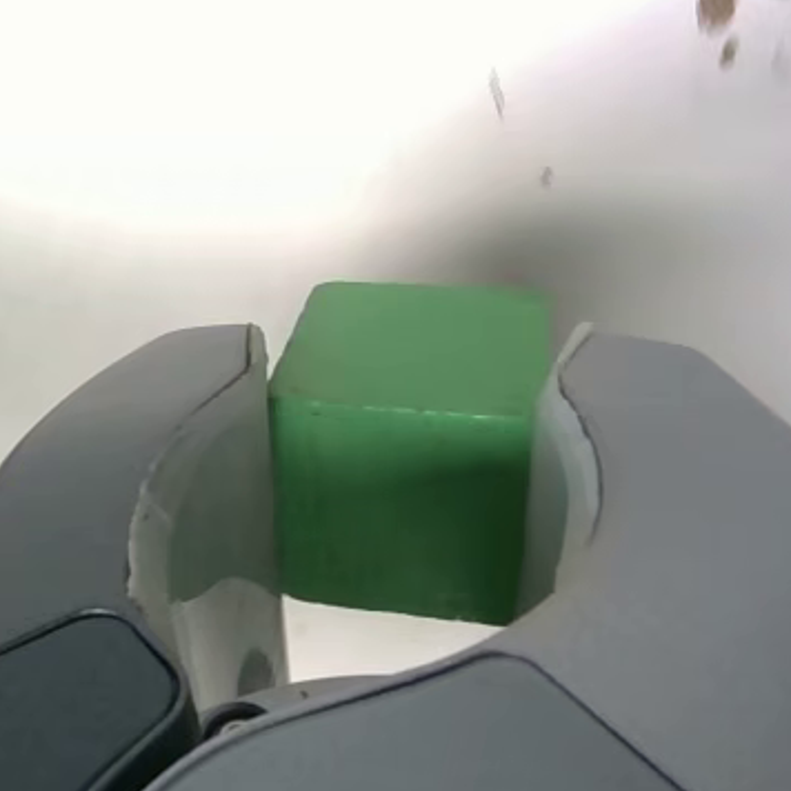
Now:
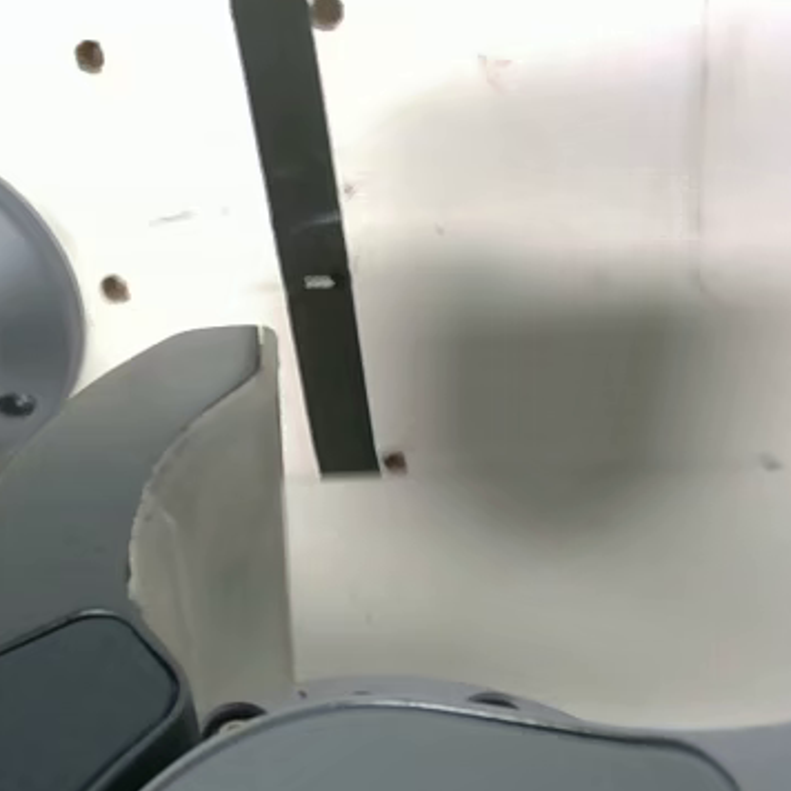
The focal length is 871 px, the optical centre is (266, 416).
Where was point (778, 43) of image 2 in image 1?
out of view
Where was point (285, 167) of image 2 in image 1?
out of view
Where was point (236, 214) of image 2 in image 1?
out of view
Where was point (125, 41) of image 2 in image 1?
out of view
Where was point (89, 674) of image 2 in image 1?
on the gripper
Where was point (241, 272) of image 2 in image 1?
out of view
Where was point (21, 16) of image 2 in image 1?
out of view
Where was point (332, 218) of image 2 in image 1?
out of view
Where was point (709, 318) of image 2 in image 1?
out of view
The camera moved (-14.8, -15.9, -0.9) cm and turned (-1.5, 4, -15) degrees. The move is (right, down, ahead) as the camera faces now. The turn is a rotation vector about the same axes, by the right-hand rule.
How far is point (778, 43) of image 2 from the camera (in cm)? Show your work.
In image 1: out of view, so can't triangulate
Depth ~ 20.2 cm
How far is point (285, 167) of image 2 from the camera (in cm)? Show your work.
In image 1: out of view, so can't triangulate
Depth ~ 23.7 cm
